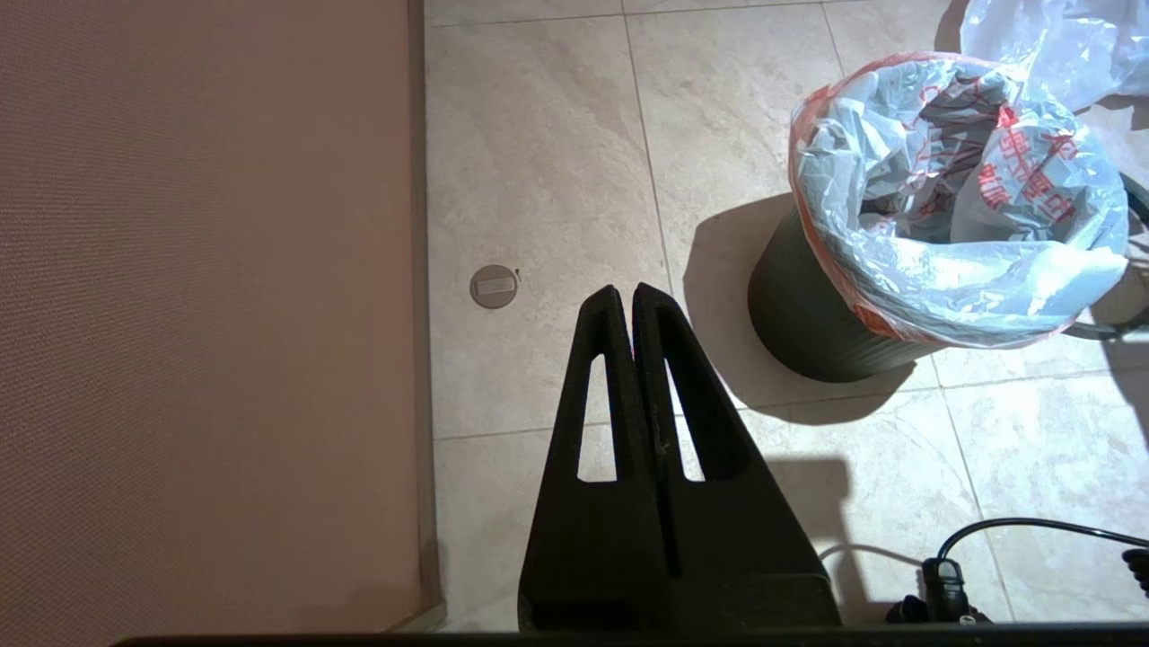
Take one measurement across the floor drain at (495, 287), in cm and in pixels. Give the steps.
Actual size ≈ 5.7 cm
Edges: (470, 287), (516, 287)
Size in pixels = 516 − 470 = 46 px
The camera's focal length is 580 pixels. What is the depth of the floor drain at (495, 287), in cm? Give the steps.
Depth = focal length × actual size / size in pixels = 580 × 5.7 / 46 = 71.9 cm
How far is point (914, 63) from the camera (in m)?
0.496
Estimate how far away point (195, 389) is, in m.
0.282
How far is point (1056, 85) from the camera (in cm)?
76.1
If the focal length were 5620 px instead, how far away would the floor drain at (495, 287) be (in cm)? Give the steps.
Depth = focal length × actual size / size in pixels = 5620 × 5.7 / 46 = 696.4 cm
